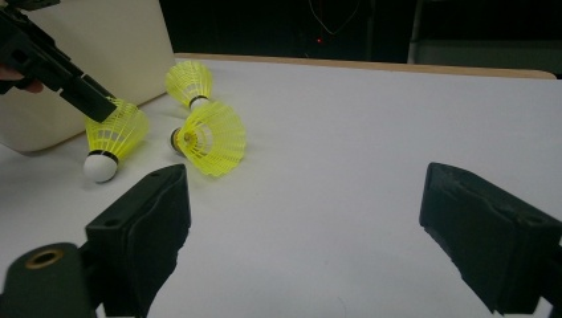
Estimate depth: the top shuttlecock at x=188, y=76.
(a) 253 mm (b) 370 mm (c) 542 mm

(b)

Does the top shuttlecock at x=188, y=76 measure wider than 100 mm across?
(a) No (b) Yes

(a)

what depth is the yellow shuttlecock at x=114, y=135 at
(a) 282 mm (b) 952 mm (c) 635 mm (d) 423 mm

(a)

